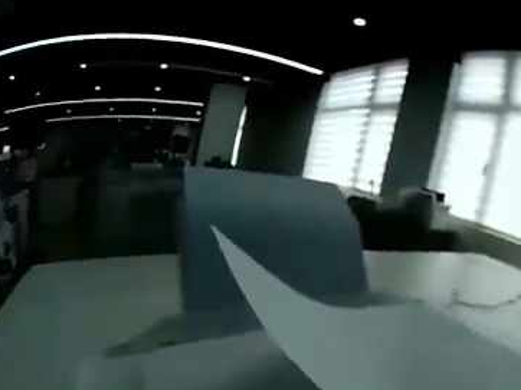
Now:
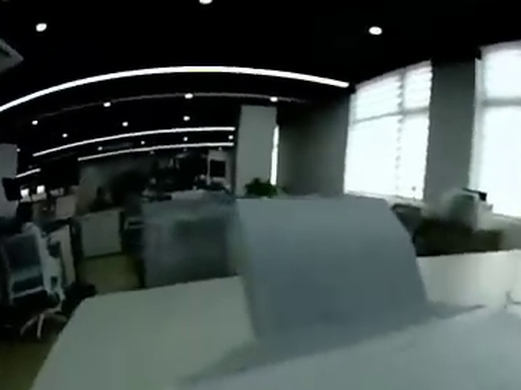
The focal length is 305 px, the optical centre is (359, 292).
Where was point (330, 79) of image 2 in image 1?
[305, 65]
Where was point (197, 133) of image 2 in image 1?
[166, 105]
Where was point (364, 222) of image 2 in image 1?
[311, 203]
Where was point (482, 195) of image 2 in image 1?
[440, 195]
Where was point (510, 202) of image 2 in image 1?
[466, 205]
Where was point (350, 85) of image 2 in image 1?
[324, 74]
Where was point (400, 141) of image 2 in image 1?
[365, 135]
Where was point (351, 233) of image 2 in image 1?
[296, 213]
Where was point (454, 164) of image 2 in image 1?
[415, 163]
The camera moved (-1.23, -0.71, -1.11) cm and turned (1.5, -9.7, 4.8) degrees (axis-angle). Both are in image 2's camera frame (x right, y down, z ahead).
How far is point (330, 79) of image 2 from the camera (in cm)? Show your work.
Match in image 1: (305, 65)
Lens distortion: too large to triangulate
Depth ~ 344.1 cm
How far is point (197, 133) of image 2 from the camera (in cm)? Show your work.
Match in image 1: (166, 105)
Lens distortion: too large to triangulate
Depth ~ 455.5 cm
